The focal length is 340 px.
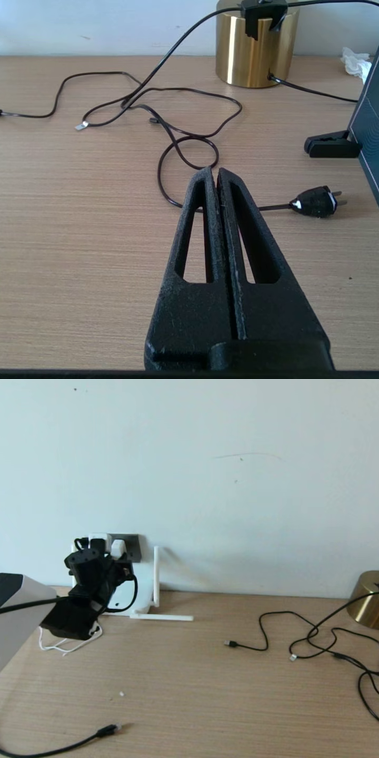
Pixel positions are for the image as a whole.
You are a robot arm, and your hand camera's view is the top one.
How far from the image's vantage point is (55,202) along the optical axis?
0.371 m

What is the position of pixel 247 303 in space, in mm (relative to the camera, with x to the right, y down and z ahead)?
(13, 25, 75)

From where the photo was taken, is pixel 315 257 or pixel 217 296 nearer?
pixel 217 296

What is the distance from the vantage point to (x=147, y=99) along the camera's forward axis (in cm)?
50.8

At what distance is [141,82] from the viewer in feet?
1.763

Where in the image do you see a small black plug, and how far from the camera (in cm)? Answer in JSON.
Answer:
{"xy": [313, 202], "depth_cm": 33.9}

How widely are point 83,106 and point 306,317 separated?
48.6cm

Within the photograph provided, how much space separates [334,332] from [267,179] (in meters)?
0.175

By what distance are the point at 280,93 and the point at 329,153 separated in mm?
149

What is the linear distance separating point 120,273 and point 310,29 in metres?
0.503

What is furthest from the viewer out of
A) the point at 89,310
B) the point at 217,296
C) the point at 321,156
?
the point at 321,156

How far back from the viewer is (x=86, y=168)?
0.406 meters

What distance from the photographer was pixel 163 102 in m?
0.502

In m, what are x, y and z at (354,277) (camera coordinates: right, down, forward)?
(0.149, 0.080, 0.307)

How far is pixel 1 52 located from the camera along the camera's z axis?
613 millimetres

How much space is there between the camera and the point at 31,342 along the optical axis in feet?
0.883

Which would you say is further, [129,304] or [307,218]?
[307,218]

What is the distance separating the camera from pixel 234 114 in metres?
0.478
